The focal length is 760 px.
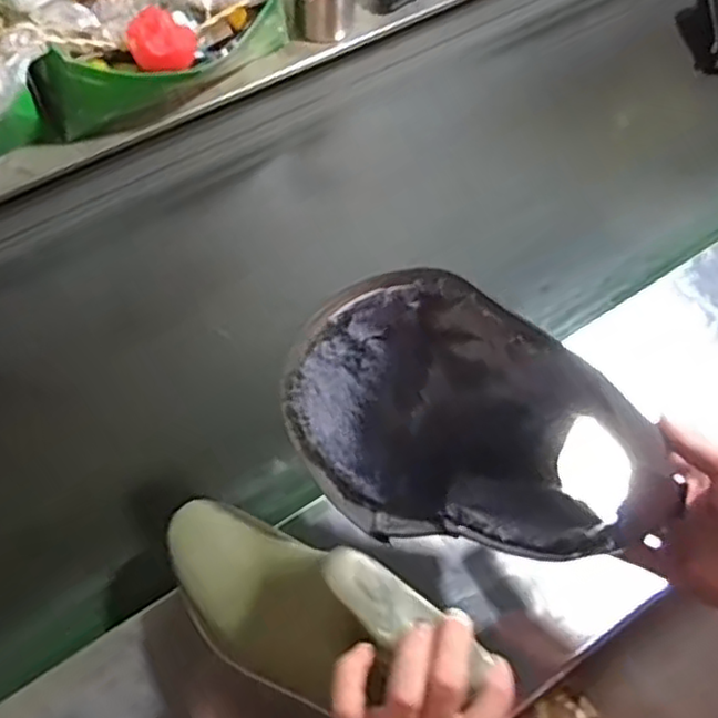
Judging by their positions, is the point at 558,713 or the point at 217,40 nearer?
the point at 217,40

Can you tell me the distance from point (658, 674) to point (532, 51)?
1029 millimetres

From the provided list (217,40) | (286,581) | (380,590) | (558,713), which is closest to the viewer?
(380,590)

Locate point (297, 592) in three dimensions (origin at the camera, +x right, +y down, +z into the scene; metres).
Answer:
(-0.044, 0.161, 0.532)

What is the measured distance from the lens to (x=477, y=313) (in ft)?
1.786

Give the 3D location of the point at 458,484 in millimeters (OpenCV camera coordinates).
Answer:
(69, 89, 555)

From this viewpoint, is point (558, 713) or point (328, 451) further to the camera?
point (558, 713)

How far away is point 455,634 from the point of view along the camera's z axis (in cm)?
45.8

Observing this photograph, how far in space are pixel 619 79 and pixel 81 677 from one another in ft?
3.311

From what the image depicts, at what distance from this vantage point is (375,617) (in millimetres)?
467

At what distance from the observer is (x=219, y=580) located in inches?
21.86

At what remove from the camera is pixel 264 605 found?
1.774 feet

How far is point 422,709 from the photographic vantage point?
0.427 m

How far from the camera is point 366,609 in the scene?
18.45 inches

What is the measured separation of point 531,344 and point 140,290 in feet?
1.881

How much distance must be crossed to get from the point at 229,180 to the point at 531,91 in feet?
1.492

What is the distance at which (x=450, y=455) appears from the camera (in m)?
0.569

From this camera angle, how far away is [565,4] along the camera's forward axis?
1106 mm

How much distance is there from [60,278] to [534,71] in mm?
718

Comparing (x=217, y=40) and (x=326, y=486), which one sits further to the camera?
(x=217, y=40)

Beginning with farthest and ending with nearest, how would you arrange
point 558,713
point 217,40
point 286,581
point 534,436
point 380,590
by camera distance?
point 558,713, point 217,40, point 534,436, point 286,581, point 380,590

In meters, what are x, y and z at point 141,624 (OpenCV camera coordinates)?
(-0.175, 0.211, 0.604)

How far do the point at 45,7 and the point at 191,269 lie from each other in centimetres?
34.4
